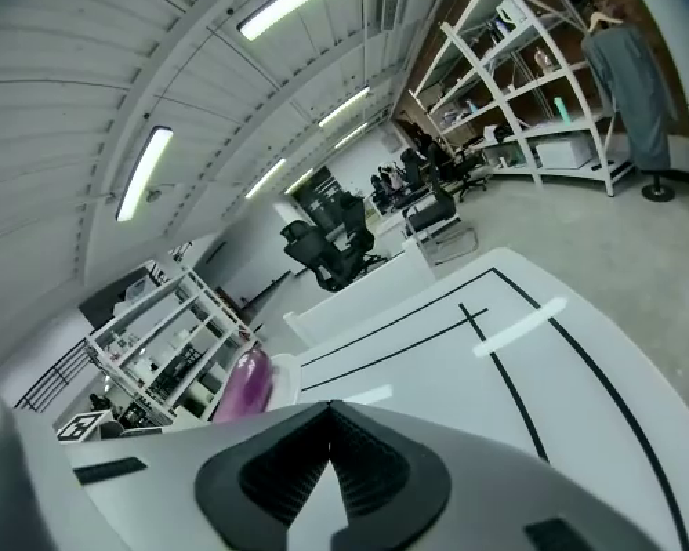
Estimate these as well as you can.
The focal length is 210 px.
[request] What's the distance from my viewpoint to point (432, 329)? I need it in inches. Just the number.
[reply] 10.9
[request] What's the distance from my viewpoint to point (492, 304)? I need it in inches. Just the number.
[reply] 9.4
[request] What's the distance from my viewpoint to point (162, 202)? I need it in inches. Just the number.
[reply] 99.7
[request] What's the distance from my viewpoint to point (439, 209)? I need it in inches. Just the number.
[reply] 66.4
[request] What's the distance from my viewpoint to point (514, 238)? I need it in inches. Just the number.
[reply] 60.7
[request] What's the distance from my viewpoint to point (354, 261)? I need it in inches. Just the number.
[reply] 82.7
